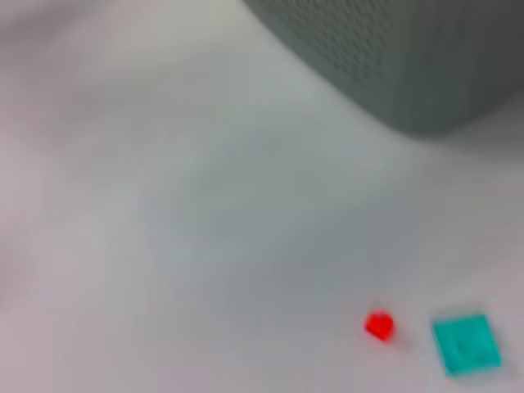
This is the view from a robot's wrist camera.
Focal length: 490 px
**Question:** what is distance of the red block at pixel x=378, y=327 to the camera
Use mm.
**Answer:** 316mm

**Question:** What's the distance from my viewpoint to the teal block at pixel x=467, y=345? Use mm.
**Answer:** 302mm

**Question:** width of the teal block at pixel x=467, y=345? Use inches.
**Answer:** 1.4in

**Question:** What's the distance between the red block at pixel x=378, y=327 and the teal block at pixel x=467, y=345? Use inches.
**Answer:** 2.1in

